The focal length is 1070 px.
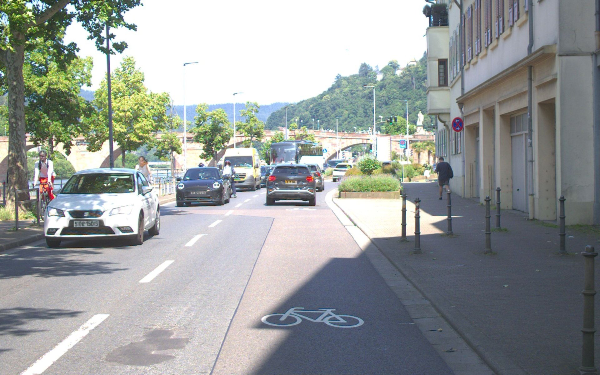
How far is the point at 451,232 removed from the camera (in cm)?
2082

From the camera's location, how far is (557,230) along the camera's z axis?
20698 millimetres

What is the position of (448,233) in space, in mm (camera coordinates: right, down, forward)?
(2957, 966, 21030)

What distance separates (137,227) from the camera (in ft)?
65.3

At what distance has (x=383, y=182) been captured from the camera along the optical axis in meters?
44.2

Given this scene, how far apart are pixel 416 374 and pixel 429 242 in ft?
36.3

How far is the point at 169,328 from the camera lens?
987 centimetres

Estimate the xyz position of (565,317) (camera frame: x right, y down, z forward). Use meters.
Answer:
(2.49, 1.23, 9.97)

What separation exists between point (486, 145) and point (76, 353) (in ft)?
109

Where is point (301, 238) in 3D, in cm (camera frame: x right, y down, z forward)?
(7, 104, 2062)

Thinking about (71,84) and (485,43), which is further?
(71,84)

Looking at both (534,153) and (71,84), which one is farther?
(71,84)

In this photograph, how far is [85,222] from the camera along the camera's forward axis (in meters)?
19.4

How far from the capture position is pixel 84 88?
50.7 meters

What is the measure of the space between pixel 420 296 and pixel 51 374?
5.51 meters

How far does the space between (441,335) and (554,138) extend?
16470mm

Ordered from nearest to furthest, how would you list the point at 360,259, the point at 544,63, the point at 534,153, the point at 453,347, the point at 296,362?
the point at 296,362, the point at 453,347, the point at 360,259, the point at 544,63, the point at 534,153

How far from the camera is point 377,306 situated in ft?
37.2

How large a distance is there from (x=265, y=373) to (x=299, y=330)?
1.95m

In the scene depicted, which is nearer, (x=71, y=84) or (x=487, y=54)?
(x=487, y=54)

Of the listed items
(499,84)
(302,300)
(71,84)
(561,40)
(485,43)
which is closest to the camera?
(302,300)

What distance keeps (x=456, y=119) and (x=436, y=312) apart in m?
40.8

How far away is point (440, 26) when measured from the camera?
51.0 m
